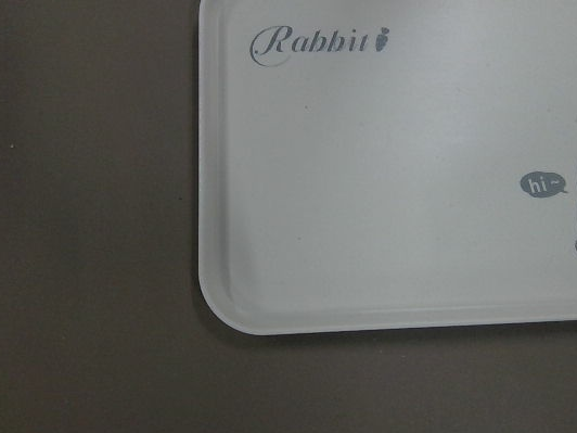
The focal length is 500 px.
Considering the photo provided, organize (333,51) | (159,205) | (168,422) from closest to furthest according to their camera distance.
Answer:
1. (168,422)
2. (159,205)
3. (333,51)

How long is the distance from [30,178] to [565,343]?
316 millimetres

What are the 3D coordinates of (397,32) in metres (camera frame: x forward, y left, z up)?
(0.313, -0.069, 0.116)

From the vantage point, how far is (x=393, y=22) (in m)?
0.314

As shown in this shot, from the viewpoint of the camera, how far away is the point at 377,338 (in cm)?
27.9

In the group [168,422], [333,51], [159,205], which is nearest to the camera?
[168,422]

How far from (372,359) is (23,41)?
275 mm

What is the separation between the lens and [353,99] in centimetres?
30.4

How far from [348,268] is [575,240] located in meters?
0.136

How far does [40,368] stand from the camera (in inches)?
10.60

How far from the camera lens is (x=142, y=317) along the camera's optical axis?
27.6 centimetres

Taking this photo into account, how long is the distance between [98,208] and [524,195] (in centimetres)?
24.7

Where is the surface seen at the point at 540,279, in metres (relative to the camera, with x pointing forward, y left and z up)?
(0.288, -0.145, -0.036)

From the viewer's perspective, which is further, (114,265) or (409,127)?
(409,127)

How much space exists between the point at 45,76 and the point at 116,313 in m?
0.145

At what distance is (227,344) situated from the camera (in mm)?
275

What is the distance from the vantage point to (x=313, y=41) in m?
0.309

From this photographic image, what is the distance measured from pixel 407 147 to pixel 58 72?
21.2cm

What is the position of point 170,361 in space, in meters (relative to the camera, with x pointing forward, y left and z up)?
(0.273, 0.062, -0.077)

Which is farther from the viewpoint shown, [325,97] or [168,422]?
[325,97]

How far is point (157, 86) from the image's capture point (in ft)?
0.985

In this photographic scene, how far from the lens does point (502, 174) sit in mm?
299
